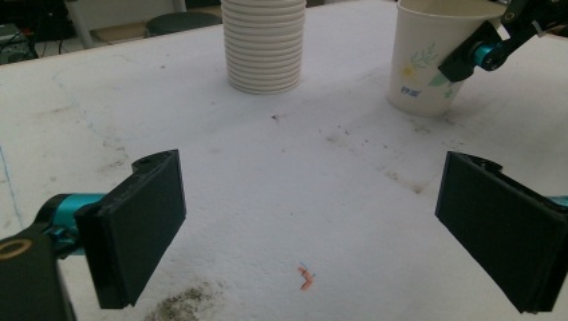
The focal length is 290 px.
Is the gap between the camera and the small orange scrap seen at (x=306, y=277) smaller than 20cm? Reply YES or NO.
YES
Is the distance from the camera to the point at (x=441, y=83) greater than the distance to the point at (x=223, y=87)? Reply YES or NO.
NO
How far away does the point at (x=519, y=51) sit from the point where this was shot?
about 39.6cm
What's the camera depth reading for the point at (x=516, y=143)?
about 21.8cm
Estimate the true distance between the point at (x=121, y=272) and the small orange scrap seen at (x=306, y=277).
about 8.1cm
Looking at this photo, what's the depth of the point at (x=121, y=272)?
about 6.4cm
